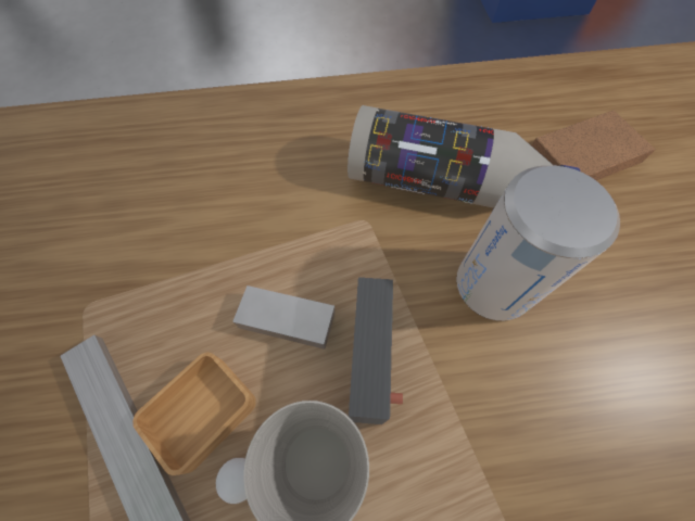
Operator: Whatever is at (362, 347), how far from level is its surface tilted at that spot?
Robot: 0 deg
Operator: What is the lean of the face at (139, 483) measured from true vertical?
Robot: 90 deg
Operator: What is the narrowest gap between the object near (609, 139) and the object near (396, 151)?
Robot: 0.5 inches
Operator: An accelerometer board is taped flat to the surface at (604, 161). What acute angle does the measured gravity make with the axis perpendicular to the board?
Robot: 1 deg
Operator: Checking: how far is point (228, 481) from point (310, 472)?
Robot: 2.1 inches
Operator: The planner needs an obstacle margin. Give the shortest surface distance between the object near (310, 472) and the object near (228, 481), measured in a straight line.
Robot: 0.6 inches
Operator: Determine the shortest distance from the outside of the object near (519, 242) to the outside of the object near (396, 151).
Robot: 1.3 inches
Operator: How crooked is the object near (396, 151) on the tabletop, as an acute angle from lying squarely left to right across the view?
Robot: 15 deg
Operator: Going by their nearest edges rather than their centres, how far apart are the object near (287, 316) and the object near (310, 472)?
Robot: 2.2 inches
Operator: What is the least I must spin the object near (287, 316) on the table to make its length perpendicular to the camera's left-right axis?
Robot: 75 deg
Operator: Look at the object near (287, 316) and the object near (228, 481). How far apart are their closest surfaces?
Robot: 3.5 inches
